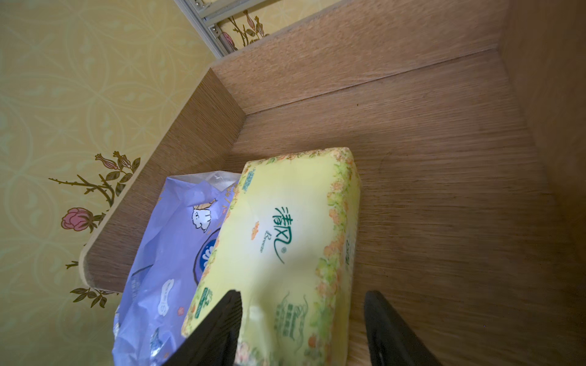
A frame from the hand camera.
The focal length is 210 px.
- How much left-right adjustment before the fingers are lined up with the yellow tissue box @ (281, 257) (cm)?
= 1.0 to the left
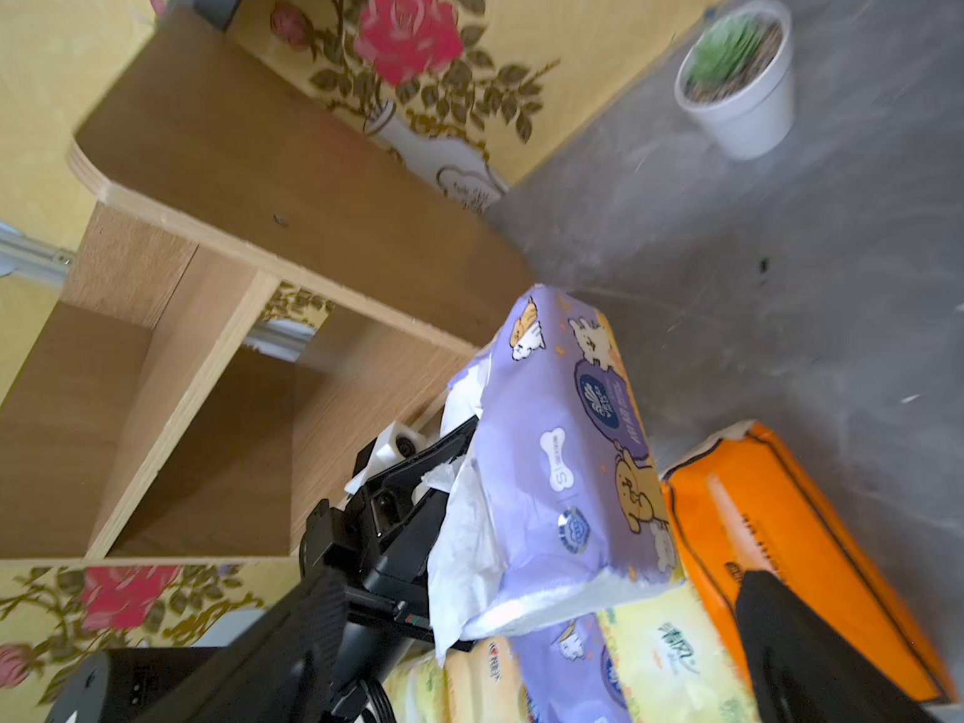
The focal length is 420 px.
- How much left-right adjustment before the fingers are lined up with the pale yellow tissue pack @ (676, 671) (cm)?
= 9.3 to the right
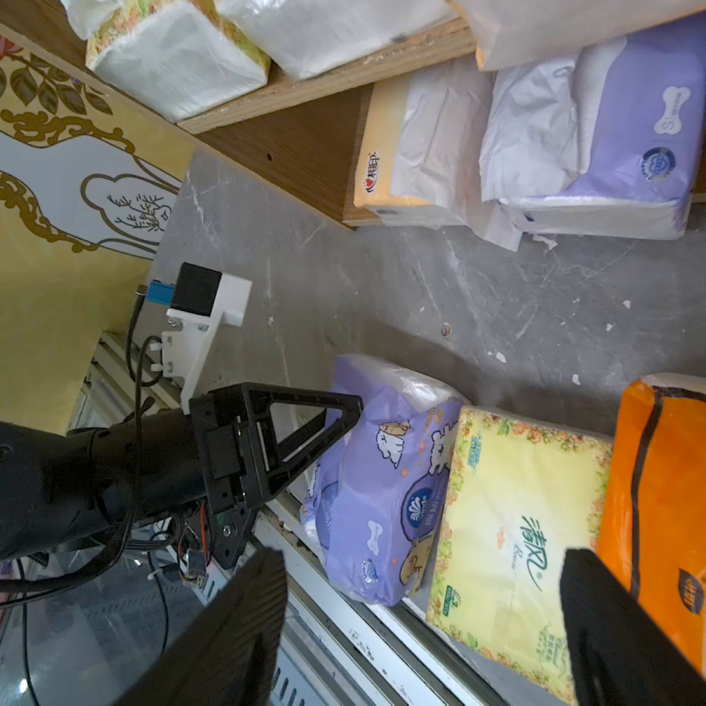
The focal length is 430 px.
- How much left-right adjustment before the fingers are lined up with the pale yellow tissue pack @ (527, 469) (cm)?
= 6.1 to the right
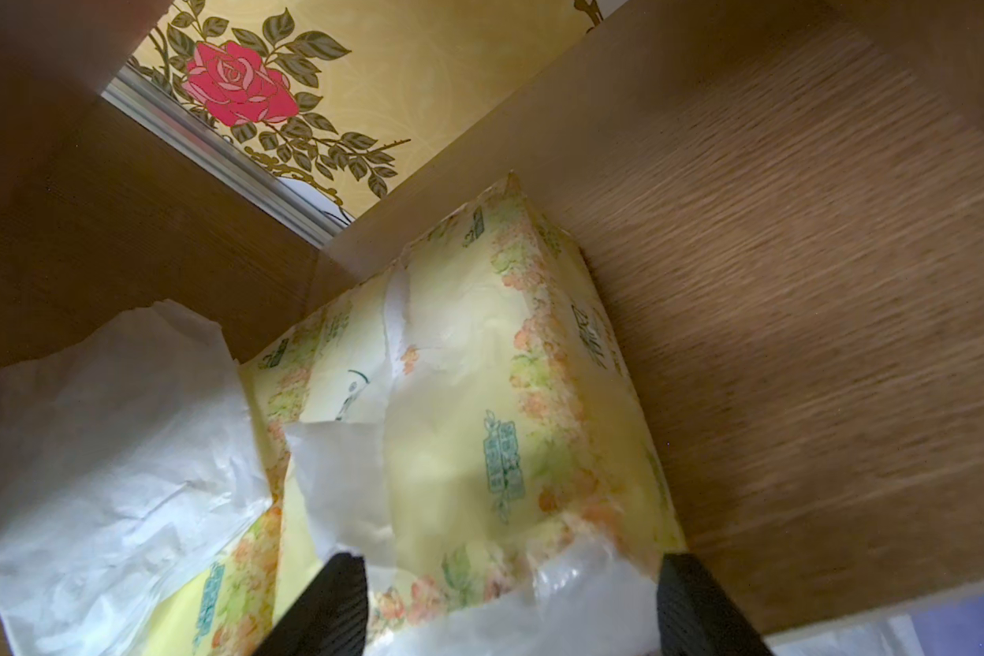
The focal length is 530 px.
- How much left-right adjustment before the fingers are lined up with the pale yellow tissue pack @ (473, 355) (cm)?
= 0.8 to the left
